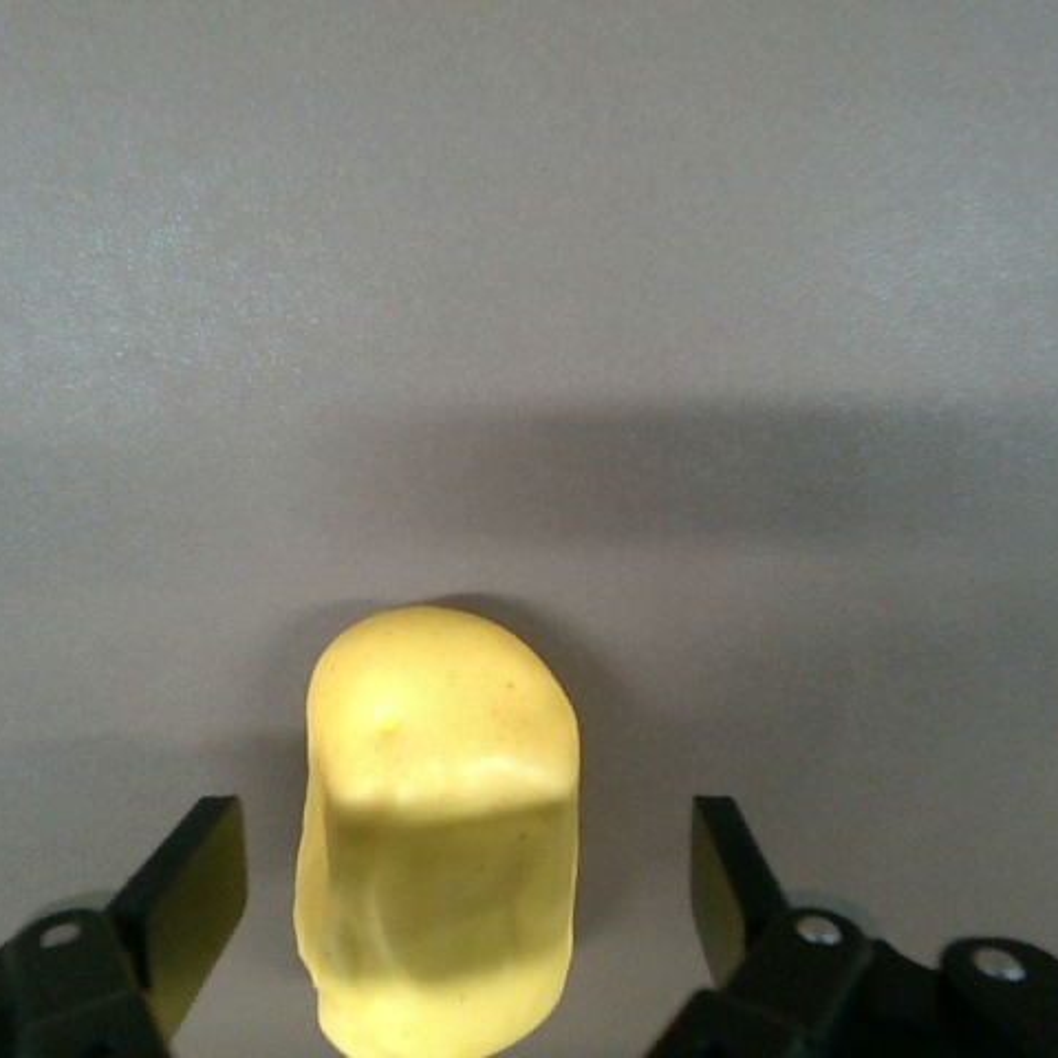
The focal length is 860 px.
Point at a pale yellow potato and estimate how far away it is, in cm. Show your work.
Location: (439, 843)
Edges: (304, 829), (575, 836)
Apparent size = sqrt((575 - 304)^2 + (836 - 829)^2) = 271 px
Physical size: about 5.2 cm
Depth = focal length * physical size / apparent size = 860 * 5.2 / 271 = 16.5 cm
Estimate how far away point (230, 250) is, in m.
0.171
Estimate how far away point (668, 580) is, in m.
0.185
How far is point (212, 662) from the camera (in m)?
0.184
